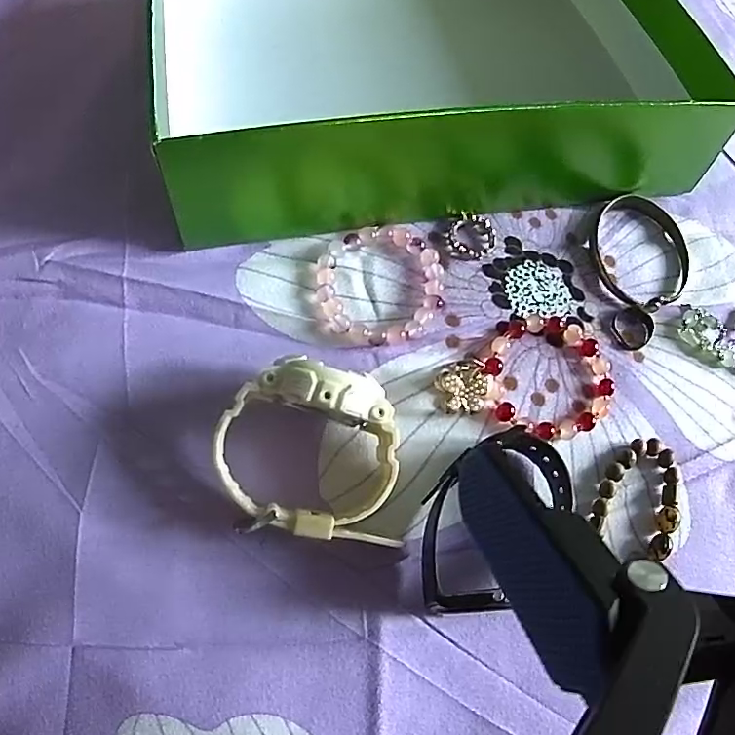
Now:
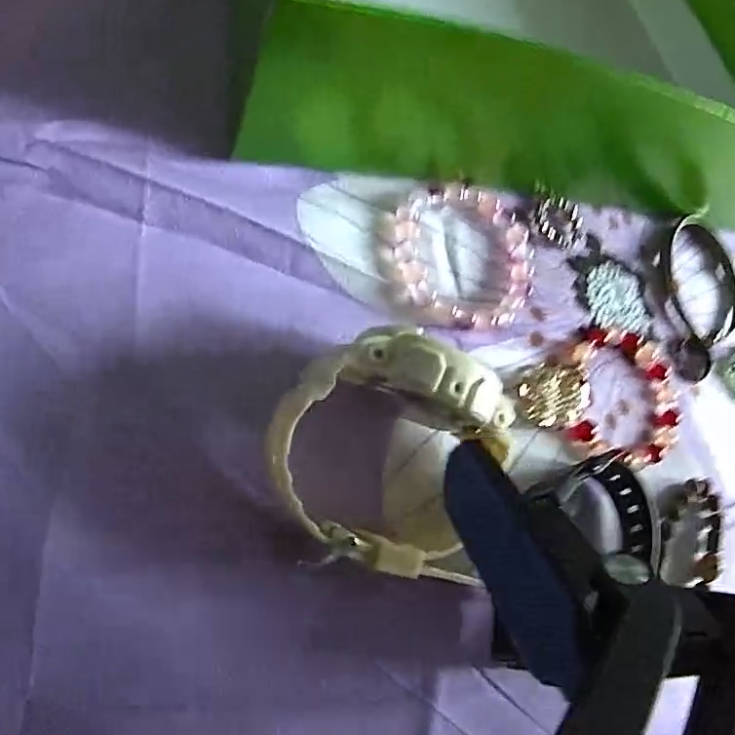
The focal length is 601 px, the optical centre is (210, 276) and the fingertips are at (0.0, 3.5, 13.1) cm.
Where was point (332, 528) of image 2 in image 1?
[269, 507]
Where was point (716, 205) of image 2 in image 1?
[654, 176]
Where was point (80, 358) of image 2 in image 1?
[93, 411]
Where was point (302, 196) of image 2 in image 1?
[240, 266]
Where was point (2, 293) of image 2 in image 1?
[37, 375]
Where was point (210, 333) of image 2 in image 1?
[178, 380]
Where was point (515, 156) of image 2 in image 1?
[427, 189]
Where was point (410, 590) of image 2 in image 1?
[346, 553]
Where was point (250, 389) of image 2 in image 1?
[209, 416]
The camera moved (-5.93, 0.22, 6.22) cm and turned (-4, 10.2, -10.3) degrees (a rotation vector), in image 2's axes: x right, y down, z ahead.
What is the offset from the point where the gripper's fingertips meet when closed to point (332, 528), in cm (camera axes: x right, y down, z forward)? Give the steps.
Match in image 1: (269, 507)
Lens distortion: large, but it has little effect on this depth
With the camera's turn undone = (269, 507) rotated by (4, -10.2, 10.3) degrees = (124, 458)
Parallax in x = 124 - 332 = -208 px
Pixels from centre = 124 - 210 = -86 px
Depth = (focal length * move right - pixels from centre * move ahead) / parallax = (601 * (-5.93) - (-86) * 6.22) / (-208) = (-3563.93 - (-534.92)) / (-208) = -3029.01 / (-208) = 14.6 cm
Right of the camera ≈ 3.2 cm
Down from the camera ≈ 6.6 cm
From the fingertips = (right, down, depth) - fingertips = (3.2, 6.6, 14.6) - (0.0, 3.5, 13.1) = (3.2, 3.1, 1.5) cm
Would closing now pinch that exact spot? no
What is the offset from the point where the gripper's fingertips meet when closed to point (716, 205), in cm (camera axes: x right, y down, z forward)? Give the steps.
Match in image 1: (654, 176)
Lens distortion: too large to triangulate
Depth by eye ≈ 20.0 cm
Right of the camera ≈ 23.2 cm
Down from the camera ≈ -3.3 cm
From the fingertips = (right, down, depth) - fingertips = (23.2, -3.3, 20.0) - (0.0, 3.5, 13.1) = (23.2, -6.8, 6.9) cm
Would closing now pinch that exact spot? no
